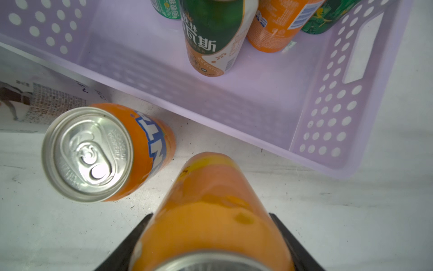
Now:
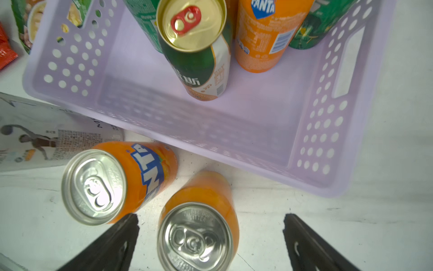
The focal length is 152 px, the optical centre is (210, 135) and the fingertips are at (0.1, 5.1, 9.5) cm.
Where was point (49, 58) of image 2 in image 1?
out of view
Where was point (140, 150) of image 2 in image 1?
[144, 118]
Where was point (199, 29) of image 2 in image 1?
out of view
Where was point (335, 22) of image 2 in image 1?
[350, 8]
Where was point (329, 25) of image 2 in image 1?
[344, 10]
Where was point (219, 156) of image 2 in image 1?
[229, 129]
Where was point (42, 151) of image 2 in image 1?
[10, 107]
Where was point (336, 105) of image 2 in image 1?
[348, 90]
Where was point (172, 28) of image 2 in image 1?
out of view
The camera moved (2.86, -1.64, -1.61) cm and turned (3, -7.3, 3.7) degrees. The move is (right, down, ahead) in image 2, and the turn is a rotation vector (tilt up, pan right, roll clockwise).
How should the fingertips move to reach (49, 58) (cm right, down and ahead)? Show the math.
In image 1: out of view, so can't triangulate
Depth by eye ≈ 17.7 cm
Right of the camera ≈ -18.9 cm
Down from the camera ≈ -8.4 cm
Offset = (right, down, depth) − fingertips = (-18.9, -8.4, 17.7) − (0.1, 5.1, 9.5) = (-19.0, -13.5, 8.2) cm
Is that point where the fingertips would close? no
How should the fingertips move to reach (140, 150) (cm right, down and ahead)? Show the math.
In image 1: (144, 118)
Lens distortion: small
Without the rotation = (144, 118) rotated by (-3, 7.3, -3.7) degrees = (165, 130)
Parallax in x = 165 − 140 = 25 px
Pixels from centre = 165 − 210 = -45 px
Depth = (focal length × move right − pixels from centre × move ahead) ÷ parallax = (152 × 2.86 − (-45) × (-1.61)) ÷ 25 = (434.72 − 72.45) ÷ 25 = 362.27 ÷ 25 = 14.5 cm
Right of the camera = (x − centre x) × depth ÷ focal length = (140 − 210) × 14.5 ÷ 152 = -6.7 cm
Down from the camera = (y − centre y) × depth ÷ focal length = (150 − 135) × 14.5 ÷ 152 = 1.4 cm
Offset = (right, down, depth) − fingertips = (-6.7, 1.4, 14.5) − (0.1, 5.1, 9.5) = (-6.8, -3.7, 5.0) cm
Is that point where the fingertips would close? no
